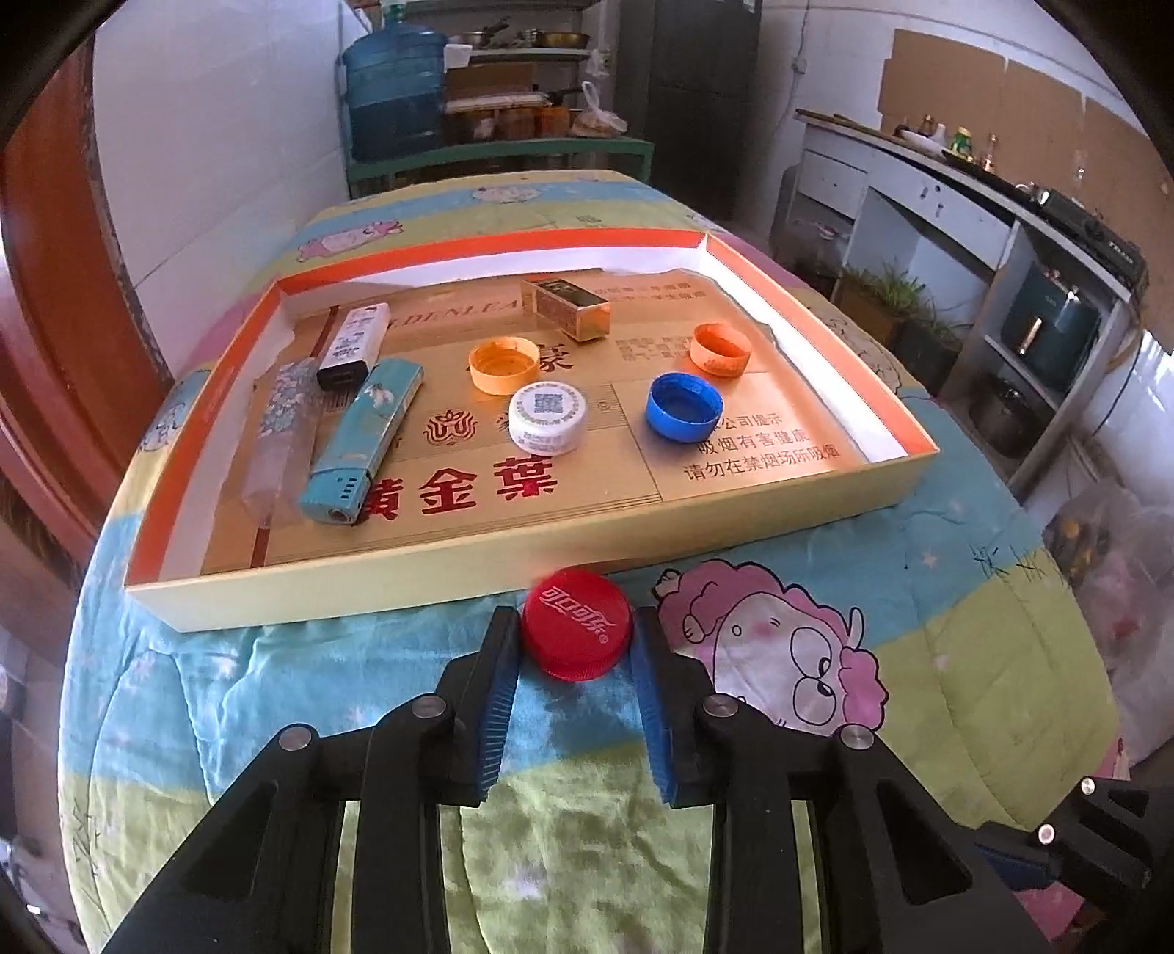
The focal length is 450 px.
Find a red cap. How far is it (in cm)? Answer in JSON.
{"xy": [577, 617], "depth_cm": 11.7}
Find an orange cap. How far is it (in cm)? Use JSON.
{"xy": [503, 365], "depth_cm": 19.1}
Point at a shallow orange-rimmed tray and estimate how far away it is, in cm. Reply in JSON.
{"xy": [813, 442], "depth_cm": 18.4}
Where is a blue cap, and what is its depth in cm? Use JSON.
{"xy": [682, 412], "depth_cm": 18.2}
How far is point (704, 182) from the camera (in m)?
1.851
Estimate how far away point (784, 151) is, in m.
1.560
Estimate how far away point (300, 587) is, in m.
0.105
